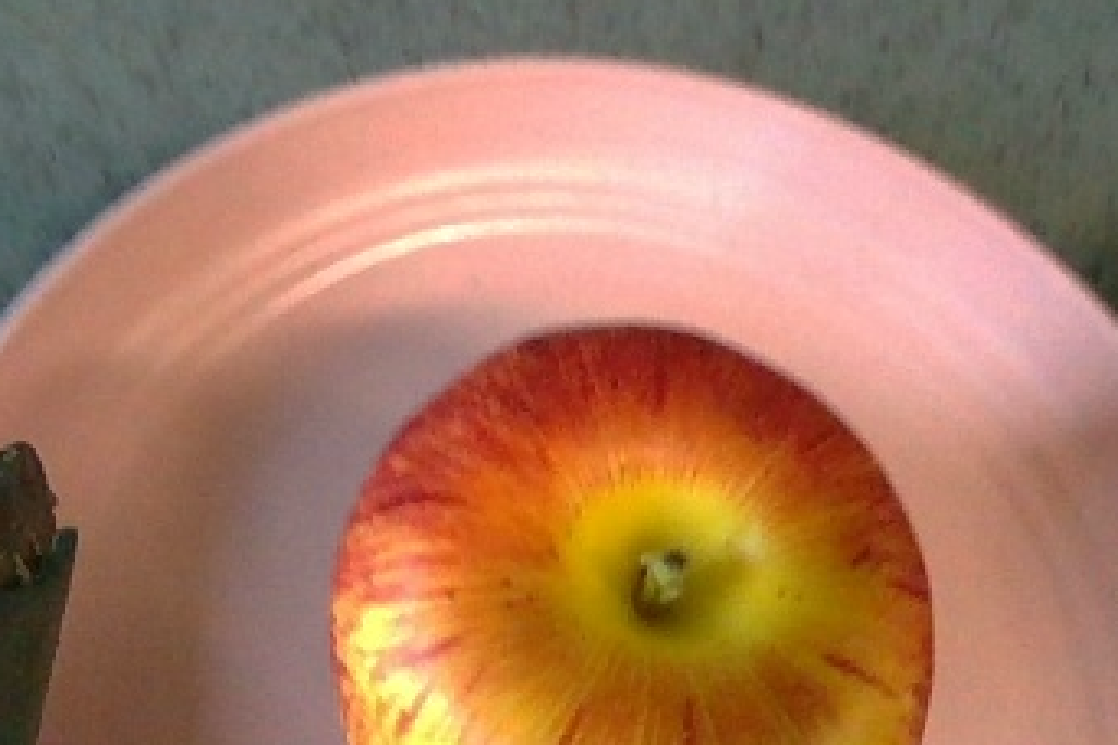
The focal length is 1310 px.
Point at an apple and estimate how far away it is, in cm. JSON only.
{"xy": [632, 635], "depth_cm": 13.4}
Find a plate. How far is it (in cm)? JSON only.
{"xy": [400, 236], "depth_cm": 22.6}
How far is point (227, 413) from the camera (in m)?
0.209
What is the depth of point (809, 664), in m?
0.132
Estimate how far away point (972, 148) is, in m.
0.261
